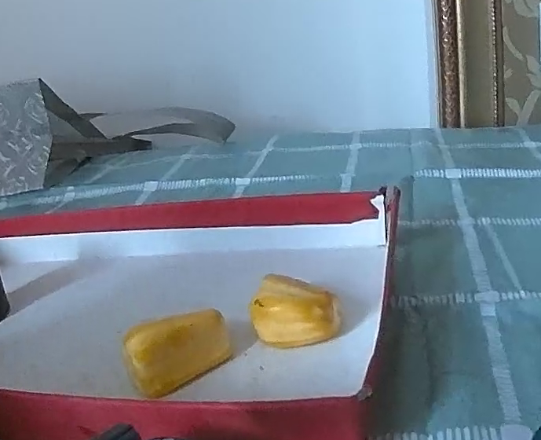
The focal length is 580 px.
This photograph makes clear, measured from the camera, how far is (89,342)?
297 mm

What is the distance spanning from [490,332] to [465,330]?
12mm

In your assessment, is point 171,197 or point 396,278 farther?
point 171,197

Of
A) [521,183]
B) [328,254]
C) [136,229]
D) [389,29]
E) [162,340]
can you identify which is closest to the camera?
[162,340]

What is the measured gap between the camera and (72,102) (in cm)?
87.7

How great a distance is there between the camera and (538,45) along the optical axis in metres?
0.66

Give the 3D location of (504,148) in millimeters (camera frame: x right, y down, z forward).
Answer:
(227, -75, 542)

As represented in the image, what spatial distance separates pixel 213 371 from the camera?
0.853 ft

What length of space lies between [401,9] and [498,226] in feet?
1.58

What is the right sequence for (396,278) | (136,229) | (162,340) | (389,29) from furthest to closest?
(389,29) → (136,229) → (396,278) → (162,340)

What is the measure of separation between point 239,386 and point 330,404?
78mm

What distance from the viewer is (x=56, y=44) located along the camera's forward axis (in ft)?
2.79

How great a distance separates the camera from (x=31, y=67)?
86.8 cm

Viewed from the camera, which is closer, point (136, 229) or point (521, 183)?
point (136, 229)

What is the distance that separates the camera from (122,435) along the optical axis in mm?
115

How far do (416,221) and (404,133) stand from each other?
0.863 feet

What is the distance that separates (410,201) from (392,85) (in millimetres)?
408

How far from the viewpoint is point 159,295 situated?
1.104ft

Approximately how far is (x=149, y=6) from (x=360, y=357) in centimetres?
70.6

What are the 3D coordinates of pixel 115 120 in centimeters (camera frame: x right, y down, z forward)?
(-19.0, -12.3, 69.2)

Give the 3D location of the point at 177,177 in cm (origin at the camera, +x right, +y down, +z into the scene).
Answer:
(-9.1, -4.2, 56.8)

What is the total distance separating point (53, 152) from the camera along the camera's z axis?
1.960 feet
